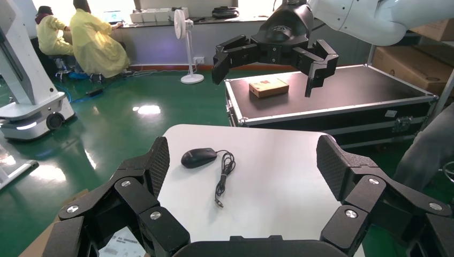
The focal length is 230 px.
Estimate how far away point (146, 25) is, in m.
3.613
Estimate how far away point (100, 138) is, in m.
2.348
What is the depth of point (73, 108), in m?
2.857
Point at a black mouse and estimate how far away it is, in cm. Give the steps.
Position in the image: (197, 157)
Edges: (181, 162), (215, 151)
Size in pixels = sqrt((215 - 181)^2 + (162 - 151)^2) = 36 px
Actual size: about 10.7 cm
Distance from the camera = focal length * actual size / size in pixels = 230 * 10.7 / 36 = 68.4 cm
